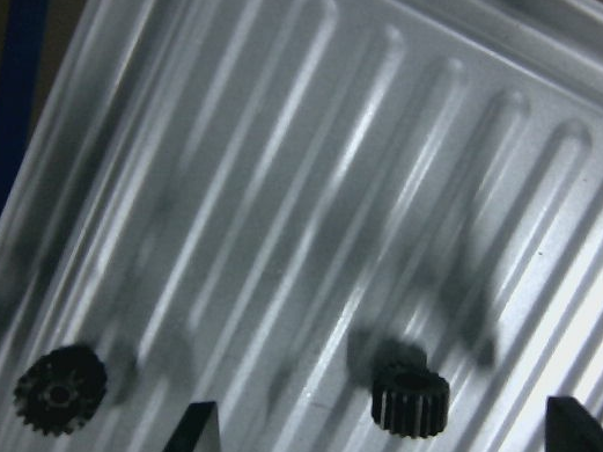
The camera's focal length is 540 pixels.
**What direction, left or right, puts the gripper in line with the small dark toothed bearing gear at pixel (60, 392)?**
left

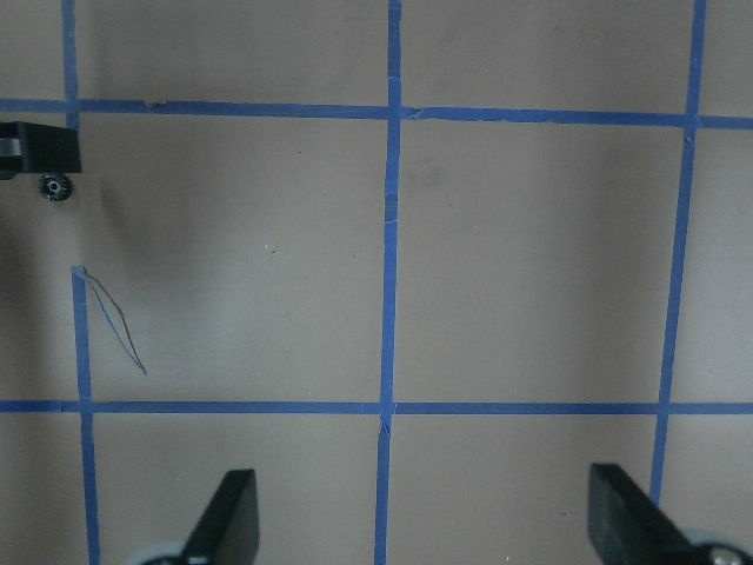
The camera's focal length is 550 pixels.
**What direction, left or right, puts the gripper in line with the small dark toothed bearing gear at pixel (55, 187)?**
left

